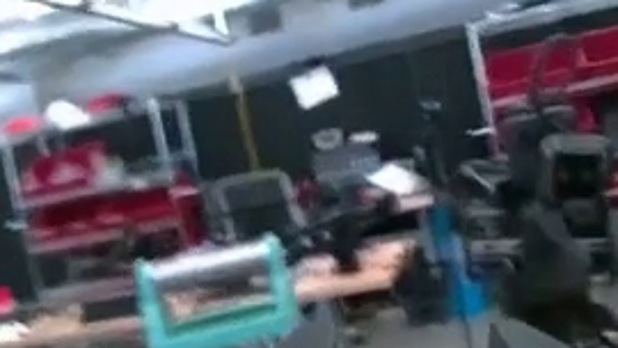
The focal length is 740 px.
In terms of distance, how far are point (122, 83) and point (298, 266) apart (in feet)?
9.99

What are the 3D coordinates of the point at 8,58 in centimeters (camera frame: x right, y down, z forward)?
(-203.8, -77.4, 520.6)

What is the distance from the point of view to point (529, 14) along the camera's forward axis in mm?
4470

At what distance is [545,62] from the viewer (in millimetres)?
4332

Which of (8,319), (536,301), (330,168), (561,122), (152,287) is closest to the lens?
(152,287)

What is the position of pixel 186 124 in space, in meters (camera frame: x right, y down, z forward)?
(-0.801, -0.315, 4.979)

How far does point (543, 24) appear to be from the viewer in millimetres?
4449

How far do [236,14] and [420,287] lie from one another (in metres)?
2.88

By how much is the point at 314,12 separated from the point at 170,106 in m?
1.13

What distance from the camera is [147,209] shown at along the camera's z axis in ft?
16.24

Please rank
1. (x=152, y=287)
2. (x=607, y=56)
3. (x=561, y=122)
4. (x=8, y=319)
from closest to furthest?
(x=152, y=287), (x=561, y=122), (x=8, y=319), (x=607, y=56)

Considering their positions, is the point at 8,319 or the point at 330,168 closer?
the point at 8,319

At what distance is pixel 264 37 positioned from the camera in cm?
492.0

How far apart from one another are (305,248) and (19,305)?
1.16 metres

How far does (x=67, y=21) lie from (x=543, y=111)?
195.14 inches

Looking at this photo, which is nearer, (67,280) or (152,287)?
(152,287)

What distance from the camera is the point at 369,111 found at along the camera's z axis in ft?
15.57

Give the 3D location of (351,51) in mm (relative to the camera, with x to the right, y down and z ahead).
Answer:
(276, -772, 4790)

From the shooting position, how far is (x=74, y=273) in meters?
5.00

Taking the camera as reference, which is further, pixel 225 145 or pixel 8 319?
pixel 225 145

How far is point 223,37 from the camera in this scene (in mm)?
4975

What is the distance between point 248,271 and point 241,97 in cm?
439.8

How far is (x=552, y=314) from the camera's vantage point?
728 mm
